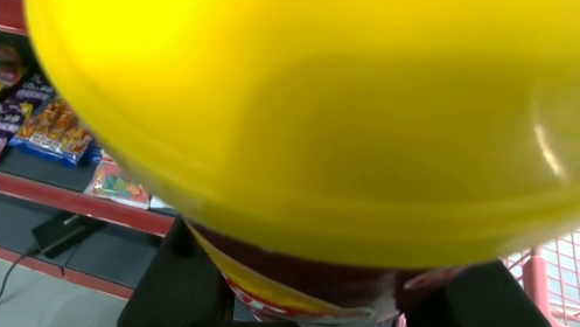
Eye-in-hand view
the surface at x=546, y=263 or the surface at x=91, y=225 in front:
The surface at x=546, y=263
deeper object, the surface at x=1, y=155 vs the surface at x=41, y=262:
The surface at x=41, y=262
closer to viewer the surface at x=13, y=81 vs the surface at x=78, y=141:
The surface at x=78, y=141
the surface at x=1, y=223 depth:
1065 mm
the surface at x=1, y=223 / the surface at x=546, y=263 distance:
1277 mm
